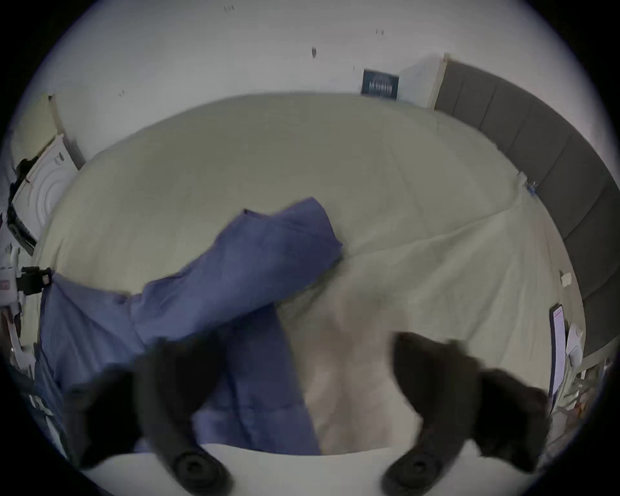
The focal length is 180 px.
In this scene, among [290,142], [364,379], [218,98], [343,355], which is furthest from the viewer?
[218,98]

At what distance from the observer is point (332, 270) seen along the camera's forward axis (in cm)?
15.2

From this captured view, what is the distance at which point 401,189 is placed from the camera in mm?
190

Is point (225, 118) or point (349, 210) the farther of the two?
point (225, 118)

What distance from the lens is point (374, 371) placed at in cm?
13.6

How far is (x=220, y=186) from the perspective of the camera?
192 millimetres

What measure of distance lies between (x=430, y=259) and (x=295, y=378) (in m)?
0.158

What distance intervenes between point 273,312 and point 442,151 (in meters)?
0.382

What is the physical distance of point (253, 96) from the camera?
51.4 centimetres

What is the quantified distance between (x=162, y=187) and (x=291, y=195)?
0.199m

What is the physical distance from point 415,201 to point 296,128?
235 mm

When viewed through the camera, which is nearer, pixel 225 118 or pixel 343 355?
pixel 343 355

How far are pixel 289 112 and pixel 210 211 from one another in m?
0.323

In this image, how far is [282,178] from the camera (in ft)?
0.645

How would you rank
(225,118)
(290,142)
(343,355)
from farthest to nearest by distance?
(225,118), (290,142), (343,355)

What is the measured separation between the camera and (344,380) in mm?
128

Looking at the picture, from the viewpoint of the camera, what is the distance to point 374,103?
1.385 ft

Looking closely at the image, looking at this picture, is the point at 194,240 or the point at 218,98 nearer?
the point at 194,240

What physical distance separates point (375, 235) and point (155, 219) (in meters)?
0.245

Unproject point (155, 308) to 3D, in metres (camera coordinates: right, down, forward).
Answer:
(-0.172, 0.067, 0.150)

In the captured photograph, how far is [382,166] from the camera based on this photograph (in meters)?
0.214

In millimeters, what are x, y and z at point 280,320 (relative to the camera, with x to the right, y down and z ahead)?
(-26, 63, 151)

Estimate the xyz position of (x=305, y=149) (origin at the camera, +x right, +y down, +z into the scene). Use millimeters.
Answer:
(-6, -137, 233)
